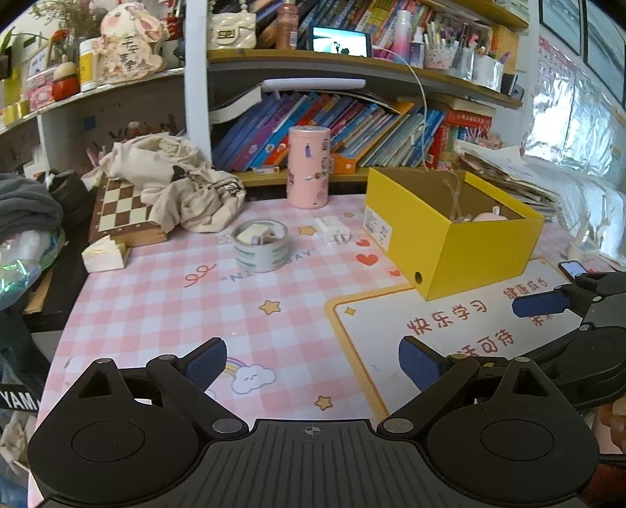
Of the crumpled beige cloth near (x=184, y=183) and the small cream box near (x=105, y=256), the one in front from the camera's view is the small cream box.
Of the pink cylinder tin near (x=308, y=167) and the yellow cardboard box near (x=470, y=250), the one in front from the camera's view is the yellow cardboard box.
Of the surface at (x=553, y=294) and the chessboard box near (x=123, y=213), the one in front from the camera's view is the surface at (x=553, y=294).
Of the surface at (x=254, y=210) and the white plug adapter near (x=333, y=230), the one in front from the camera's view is the white plug adapter near (x=333, y=230).
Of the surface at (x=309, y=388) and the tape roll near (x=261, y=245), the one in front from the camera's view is the surface at (x=309, y=388).
